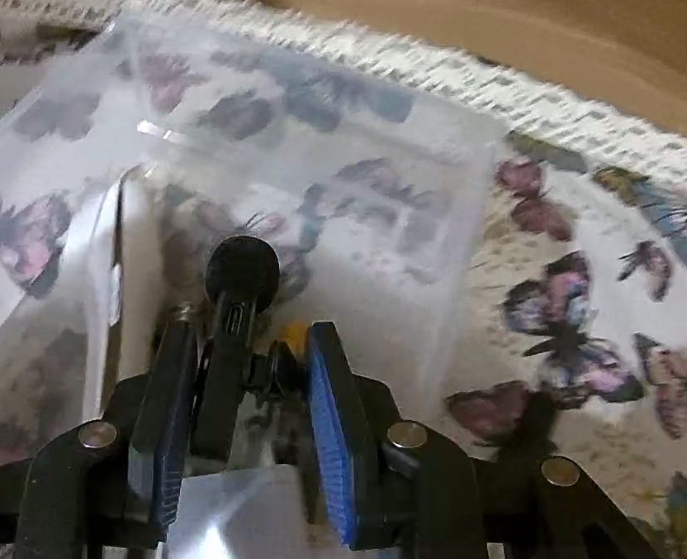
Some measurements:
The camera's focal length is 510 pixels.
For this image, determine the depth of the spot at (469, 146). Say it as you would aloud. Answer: eleven inches
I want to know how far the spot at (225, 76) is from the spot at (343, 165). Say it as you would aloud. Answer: four inches
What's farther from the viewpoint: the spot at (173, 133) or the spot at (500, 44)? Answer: the spot at (500, 44)
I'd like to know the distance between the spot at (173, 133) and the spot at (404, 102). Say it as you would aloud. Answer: five inches
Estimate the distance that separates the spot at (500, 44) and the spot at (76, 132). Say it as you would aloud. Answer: twelve inches
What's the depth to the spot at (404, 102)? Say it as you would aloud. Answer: eleven inches
